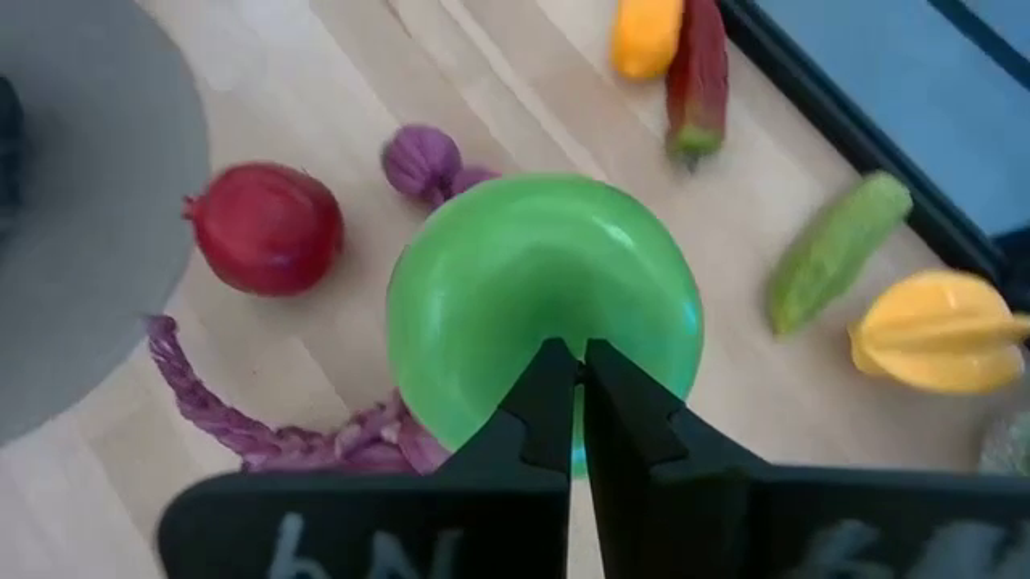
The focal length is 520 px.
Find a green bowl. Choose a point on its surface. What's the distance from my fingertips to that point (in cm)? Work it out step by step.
Where the fingertips would meet: at (566, 375), depth ≈ 10.9 cm
Green bowl: at (544, 319), depth ≈ 11.1 cm
Forward = object depth - fingertip depth = 11.1 - 10.9 = 0.2 cm
Right of the fingertips ≈ -0.4 cm
Down from the fingertips ≈ -1.2 cm
Total distance = √(forward² + right² + down²) = √(0.2² + (-0.4)² + (-1.2)²) = 1.3 cm
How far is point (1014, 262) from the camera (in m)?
0.342
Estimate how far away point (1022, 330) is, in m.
0.277
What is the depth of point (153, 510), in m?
0.309
